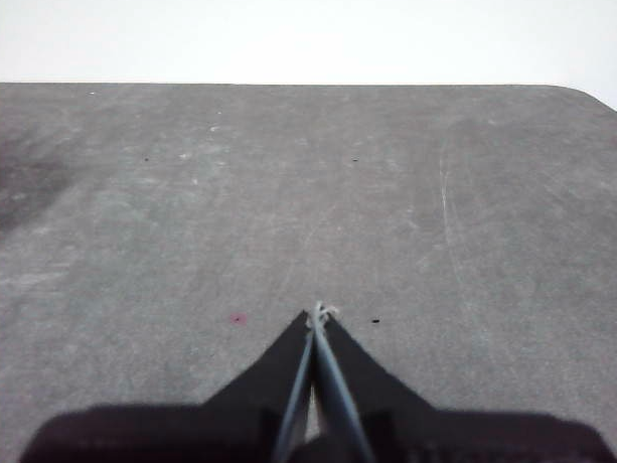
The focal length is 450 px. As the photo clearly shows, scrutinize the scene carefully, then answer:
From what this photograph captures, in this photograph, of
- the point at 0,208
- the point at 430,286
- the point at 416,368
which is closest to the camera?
the point at 416,368

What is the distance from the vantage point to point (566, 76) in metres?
0.696

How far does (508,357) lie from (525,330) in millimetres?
28

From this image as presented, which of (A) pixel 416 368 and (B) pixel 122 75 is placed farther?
(B) pixel 122 75

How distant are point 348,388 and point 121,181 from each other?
0.416m

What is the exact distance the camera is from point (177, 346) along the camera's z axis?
27.4 centimetres

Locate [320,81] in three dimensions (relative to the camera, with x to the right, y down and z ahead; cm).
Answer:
(1.9, -23.8, 71.8)

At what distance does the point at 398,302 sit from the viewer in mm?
306

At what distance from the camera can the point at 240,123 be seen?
580mm

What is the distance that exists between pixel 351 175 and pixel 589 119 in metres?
0.365

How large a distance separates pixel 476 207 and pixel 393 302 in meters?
0.156

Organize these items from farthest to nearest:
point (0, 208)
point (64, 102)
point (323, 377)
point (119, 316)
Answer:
point (64, 102) > point (0, 208) > point (119, 316) > point (323, 377)

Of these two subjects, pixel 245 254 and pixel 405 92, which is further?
pixel 405 92

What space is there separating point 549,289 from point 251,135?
1.205 ft

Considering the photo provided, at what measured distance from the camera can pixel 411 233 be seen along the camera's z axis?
0.376m

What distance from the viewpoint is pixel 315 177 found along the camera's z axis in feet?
1.501

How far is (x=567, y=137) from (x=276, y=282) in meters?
0.427

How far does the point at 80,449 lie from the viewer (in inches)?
2.06

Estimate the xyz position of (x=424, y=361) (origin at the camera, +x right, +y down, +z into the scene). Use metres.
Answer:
(0.068, 0.077, 0.265)

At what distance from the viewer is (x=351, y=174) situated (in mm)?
464

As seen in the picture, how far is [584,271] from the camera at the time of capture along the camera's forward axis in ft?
1.090

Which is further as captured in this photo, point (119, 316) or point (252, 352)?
point (119, 316)

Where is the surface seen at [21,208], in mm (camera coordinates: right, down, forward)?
(-251, -20, 405)
